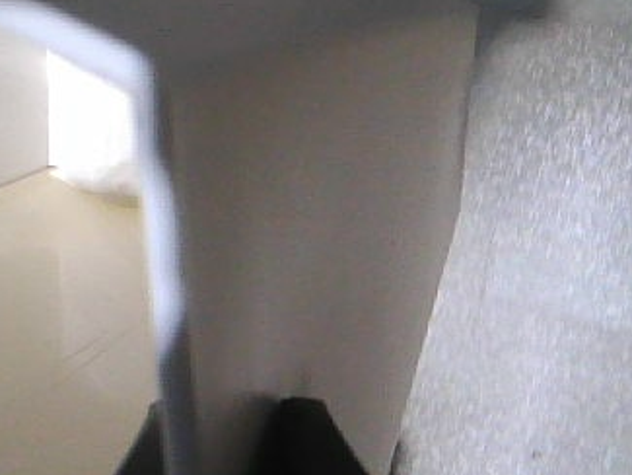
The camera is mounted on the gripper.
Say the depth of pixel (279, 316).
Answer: 11.6 centimeters.
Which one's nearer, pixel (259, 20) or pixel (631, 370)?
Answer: Pixel (259, 20).
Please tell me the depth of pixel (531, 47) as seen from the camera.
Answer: 78.5 centimeters.
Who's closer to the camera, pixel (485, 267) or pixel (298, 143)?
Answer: Pixel (298, 143).
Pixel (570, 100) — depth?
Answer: 78.1 centimeters.
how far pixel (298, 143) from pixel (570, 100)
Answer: 70.8 centimeters.
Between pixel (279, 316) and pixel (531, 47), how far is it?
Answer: 71.1 centimeters.
